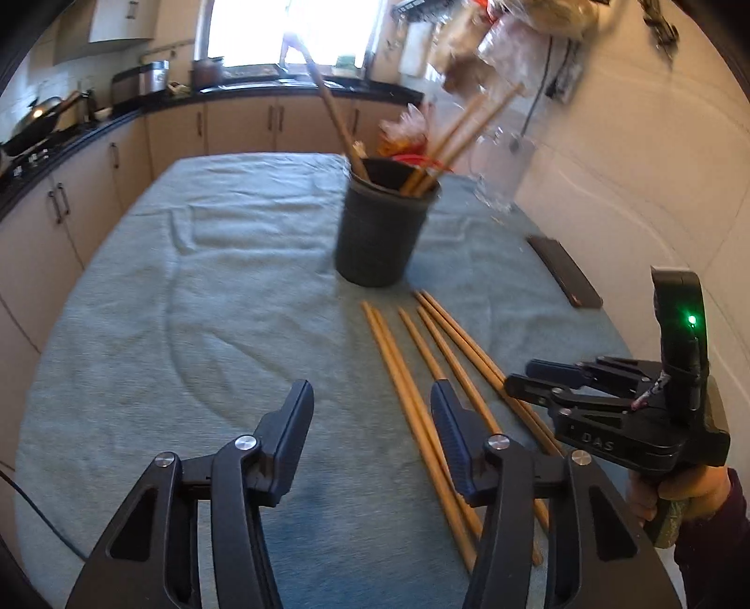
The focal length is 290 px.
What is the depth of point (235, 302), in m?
0.23
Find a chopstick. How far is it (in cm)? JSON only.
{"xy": [446, 495], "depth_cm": 14.9}
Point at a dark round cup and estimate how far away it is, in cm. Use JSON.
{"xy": [381, 223], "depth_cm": 21.7}
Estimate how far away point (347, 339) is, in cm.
22.4
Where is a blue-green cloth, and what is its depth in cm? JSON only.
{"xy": [214, 297], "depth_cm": 22.3}
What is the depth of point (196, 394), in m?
0.17
